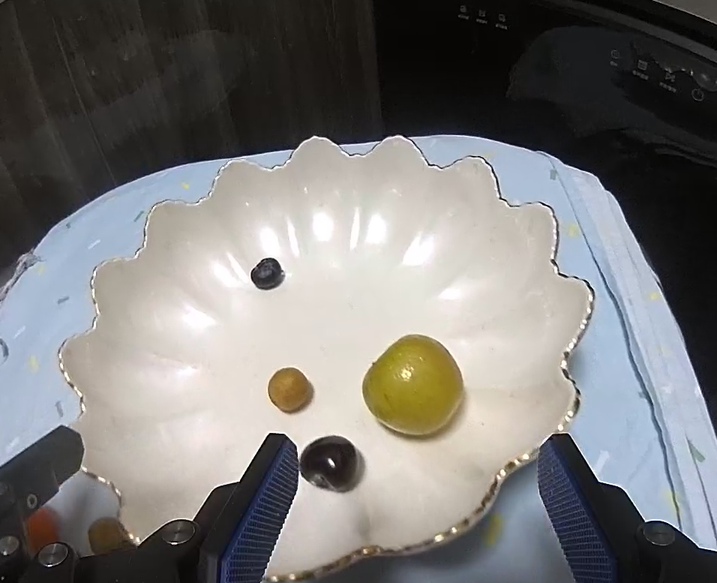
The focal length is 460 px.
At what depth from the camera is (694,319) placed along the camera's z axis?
15.18 inches

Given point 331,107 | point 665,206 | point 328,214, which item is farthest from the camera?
point 331,107

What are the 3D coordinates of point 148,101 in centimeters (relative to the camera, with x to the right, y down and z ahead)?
(-27.0, -23.9, 50.7)

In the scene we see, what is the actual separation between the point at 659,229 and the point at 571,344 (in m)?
0.289

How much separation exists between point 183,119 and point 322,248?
36.4cm

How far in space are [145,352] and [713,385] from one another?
0.540 meters

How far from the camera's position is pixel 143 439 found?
22.6 cm

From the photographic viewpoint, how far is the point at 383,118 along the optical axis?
2.273ft

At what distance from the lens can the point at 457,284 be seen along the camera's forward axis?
0.283m

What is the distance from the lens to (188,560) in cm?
6.8

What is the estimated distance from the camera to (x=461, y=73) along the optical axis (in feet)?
1.649

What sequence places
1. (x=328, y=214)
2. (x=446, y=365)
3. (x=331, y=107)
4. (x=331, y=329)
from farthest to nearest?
(x=331, y=107) → (x=328, y=214) → (x=331, y=329) → (x=446, y=365)

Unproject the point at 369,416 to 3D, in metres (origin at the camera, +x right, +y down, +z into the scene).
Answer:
(0.005, 0.067, 0.242)

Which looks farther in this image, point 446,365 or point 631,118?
point 631,118

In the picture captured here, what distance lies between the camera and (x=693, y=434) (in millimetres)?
198

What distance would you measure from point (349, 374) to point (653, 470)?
17.9 cm

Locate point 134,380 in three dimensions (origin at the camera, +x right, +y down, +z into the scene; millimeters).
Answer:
(-137, 51, 254)

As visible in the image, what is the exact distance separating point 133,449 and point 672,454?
28.7 cm

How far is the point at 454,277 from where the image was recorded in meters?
0.286

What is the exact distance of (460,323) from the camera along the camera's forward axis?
27.1cm

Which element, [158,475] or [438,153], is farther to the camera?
[438,153]

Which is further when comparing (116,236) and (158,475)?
(116,236)

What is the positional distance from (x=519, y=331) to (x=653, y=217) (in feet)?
0.869
